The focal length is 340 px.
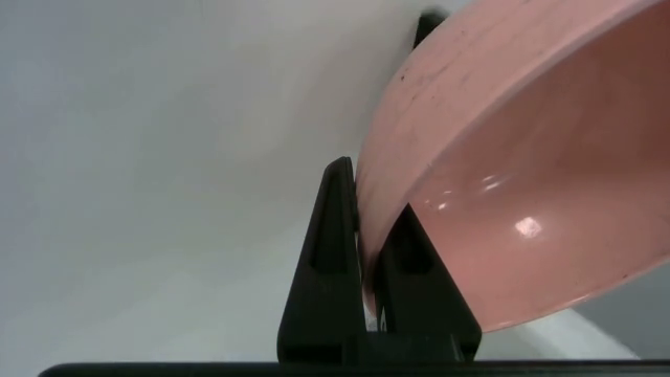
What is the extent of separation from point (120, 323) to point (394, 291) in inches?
6.00

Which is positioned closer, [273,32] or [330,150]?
[273,32]

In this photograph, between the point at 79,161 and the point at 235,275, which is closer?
the point at 79,161

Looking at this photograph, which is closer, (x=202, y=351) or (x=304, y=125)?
(x=304, y=125)

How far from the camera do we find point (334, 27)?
0.127m

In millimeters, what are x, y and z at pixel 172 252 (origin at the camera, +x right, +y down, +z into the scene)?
(-73, 28, 154)

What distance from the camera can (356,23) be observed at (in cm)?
13.2

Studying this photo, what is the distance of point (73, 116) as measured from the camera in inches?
5.44

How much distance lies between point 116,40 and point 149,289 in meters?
0.111

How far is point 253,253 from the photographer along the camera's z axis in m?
0.199

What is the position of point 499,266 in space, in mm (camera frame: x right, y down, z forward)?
(76, 34, 156)

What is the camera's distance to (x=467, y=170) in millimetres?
149

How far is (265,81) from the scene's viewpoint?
4.89 inches

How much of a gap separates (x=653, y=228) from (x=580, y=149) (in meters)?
0.041

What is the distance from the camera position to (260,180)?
0.159m

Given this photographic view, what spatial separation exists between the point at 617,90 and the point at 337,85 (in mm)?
104

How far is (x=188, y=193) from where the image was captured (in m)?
0.137
